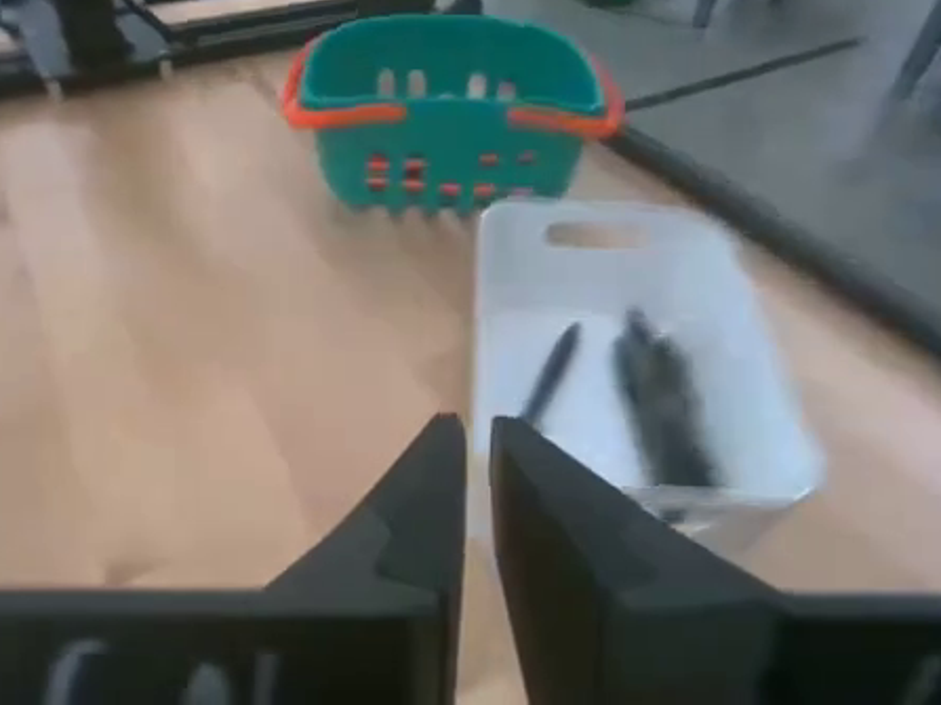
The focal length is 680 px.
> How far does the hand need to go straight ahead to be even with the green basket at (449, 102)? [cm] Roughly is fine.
37
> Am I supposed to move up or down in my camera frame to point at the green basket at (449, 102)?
up
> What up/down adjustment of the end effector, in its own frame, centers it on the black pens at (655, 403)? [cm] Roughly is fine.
12 down
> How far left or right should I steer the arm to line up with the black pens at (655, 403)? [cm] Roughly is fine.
12 right
